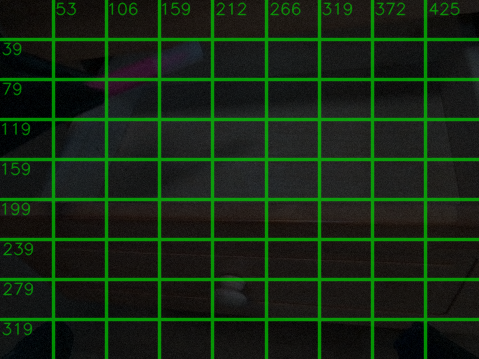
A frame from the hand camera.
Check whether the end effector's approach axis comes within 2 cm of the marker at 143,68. No.
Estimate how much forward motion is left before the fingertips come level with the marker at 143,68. 23.3 cm.
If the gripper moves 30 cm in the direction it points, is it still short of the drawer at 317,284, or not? No.
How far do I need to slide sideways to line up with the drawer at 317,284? Roughly 8.0 cm to the right.
